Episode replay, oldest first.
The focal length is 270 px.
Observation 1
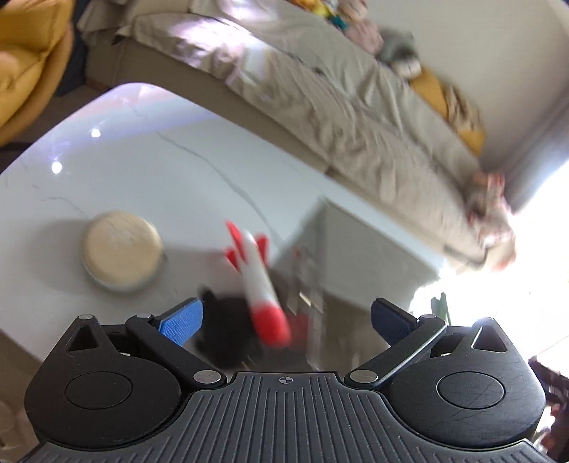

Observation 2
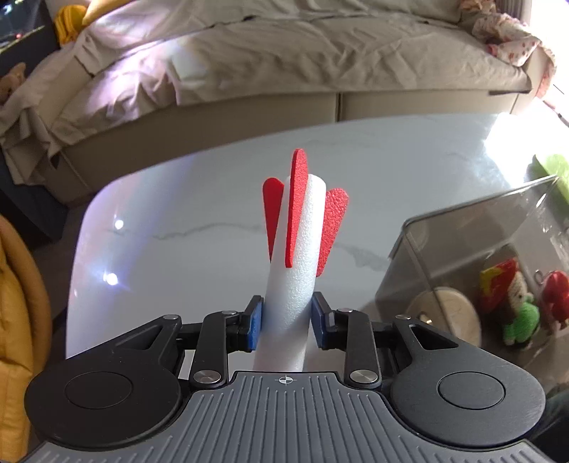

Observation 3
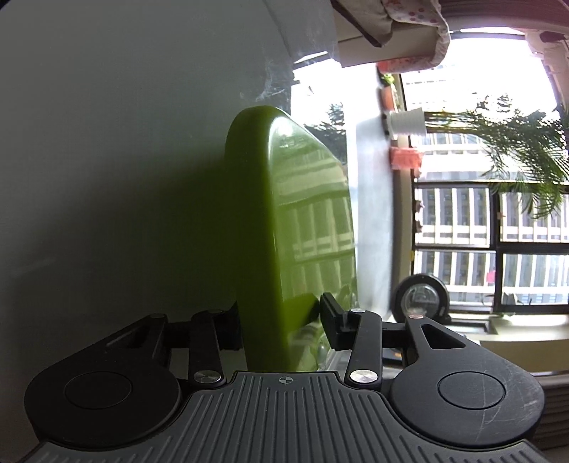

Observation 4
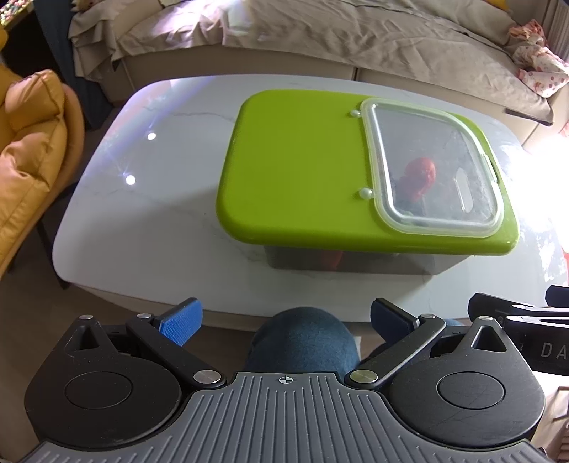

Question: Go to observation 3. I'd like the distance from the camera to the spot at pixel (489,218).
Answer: 82.2 inches.

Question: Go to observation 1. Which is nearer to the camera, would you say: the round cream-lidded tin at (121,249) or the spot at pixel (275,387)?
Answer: The spot at pixel (275,387).

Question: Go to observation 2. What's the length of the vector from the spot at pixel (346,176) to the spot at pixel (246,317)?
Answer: 13.8 inches.

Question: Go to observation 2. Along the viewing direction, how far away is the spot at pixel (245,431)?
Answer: 1.7 inches.

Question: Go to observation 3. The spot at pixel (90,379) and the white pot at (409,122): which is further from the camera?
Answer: The white pot at (409,122).

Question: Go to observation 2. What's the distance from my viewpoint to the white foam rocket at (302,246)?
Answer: 5.4 inches.

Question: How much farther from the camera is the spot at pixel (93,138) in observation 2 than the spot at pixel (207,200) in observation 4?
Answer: 10.9 inches.

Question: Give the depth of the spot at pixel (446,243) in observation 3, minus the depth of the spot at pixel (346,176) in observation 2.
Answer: 77.6 inches.

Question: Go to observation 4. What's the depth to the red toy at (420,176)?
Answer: 11.0 inches.

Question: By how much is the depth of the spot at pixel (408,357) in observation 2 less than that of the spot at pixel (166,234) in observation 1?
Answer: 10.8 inches.

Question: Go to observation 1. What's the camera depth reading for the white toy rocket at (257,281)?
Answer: 11.3 inches.

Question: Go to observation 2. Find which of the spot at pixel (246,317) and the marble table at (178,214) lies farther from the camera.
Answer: The marble table at (178,214).

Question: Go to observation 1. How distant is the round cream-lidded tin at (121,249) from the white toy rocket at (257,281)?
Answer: 6.3 inches.

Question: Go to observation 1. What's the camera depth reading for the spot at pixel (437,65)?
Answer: 51.0 inches.

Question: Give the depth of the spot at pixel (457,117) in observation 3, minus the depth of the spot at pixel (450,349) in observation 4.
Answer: 74.8 inches.

